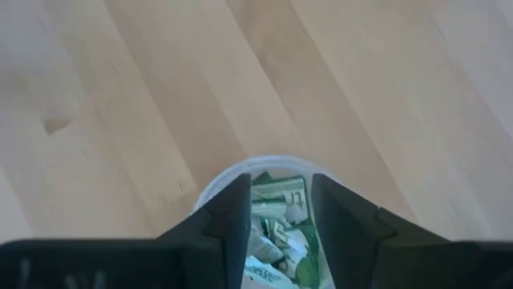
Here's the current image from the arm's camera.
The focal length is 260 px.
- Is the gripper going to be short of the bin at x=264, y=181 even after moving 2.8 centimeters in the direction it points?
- Yes
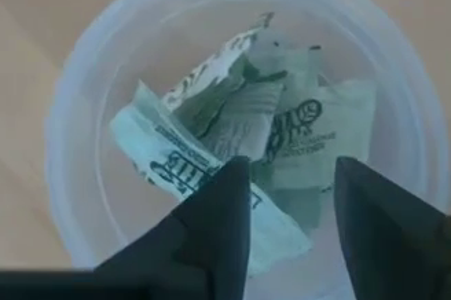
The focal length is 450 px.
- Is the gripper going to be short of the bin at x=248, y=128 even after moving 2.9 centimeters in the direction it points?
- No
